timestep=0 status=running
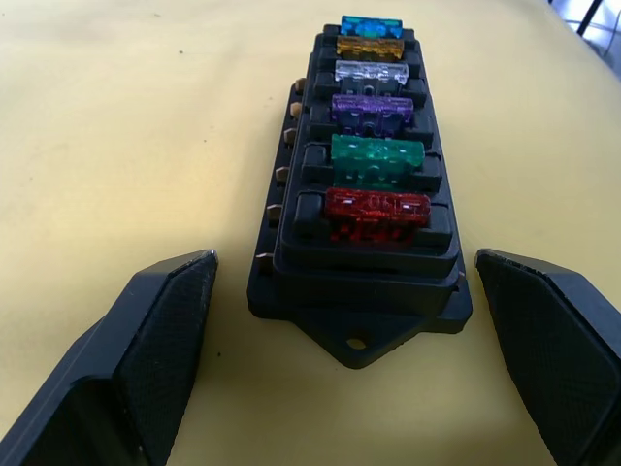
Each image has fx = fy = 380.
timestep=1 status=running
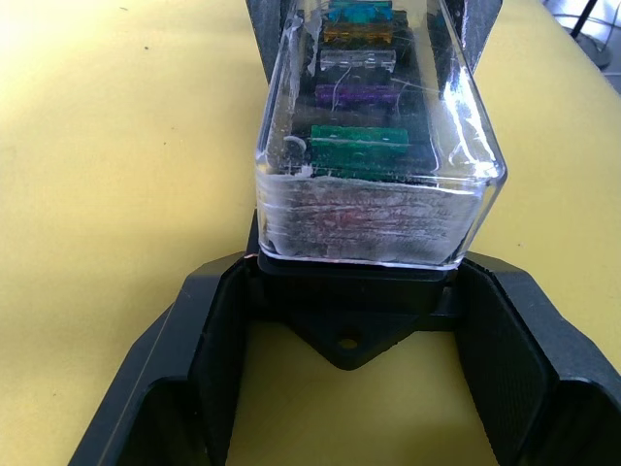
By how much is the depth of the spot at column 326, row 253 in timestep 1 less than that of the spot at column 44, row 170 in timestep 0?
5.4 centimetres
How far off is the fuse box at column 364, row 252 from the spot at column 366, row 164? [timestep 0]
2.2 centimetres
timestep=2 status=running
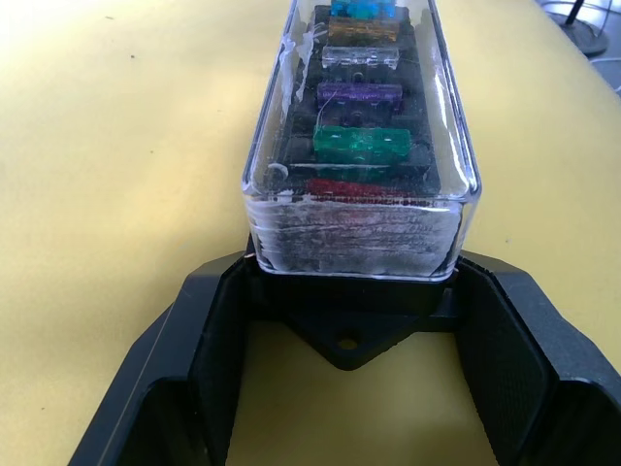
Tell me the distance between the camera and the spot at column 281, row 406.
8.2 centimetres
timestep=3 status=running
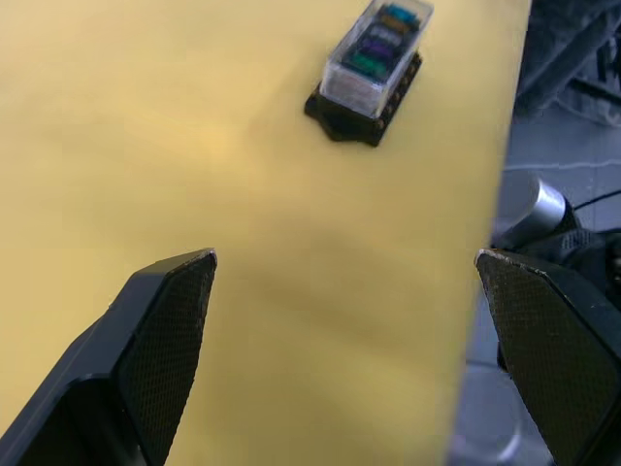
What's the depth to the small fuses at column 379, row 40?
20.7 centimetres
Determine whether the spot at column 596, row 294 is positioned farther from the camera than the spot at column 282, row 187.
Nope
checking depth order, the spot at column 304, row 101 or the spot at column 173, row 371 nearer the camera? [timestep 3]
The spot at column 173, row 371
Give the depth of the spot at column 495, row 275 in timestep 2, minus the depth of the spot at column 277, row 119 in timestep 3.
-14.3 centimetres
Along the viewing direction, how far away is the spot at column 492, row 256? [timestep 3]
10.0 centimetres
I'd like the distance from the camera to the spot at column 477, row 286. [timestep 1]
7.8 centimetres
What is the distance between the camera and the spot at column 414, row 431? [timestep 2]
7.9 centimetres
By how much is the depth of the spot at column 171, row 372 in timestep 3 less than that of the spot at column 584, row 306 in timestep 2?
2.3 centimetres
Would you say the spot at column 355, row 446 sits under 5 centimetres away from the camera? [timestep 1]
Nope
